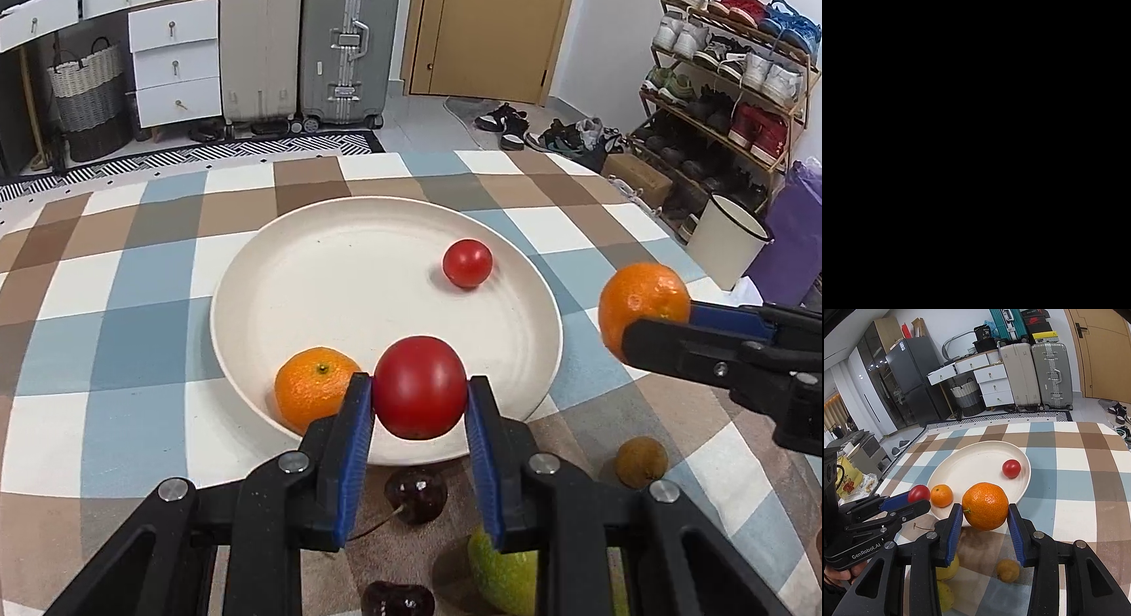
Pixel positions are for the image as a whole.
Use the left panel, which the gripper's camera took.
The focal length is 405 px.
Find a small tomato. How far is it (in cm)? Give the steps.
Location: (468, 262)
Opposite edges: (449, 281), (485, 245)
Apparent size = sqrt((485 - 449)^2 + (281 - 245)^2) = 51 px
Physical size: about 4.1 cm
Depth = focal length * physical size / apparent size = 405 * 4.1 / 51 = 32.6 cm
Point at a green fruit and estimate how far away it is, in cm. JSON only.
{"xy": [506, 575], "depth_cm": 13.9}
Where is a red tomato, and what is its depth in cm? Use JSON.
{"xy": [421, 387], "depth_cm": 11.2}
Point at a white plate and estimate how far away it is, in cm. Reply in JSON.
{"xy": [312, 278], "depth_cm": 31.2}
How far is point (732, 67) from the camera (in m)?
1.123
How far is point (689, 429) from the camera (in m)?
0.255
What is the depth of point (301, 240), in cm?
32.8
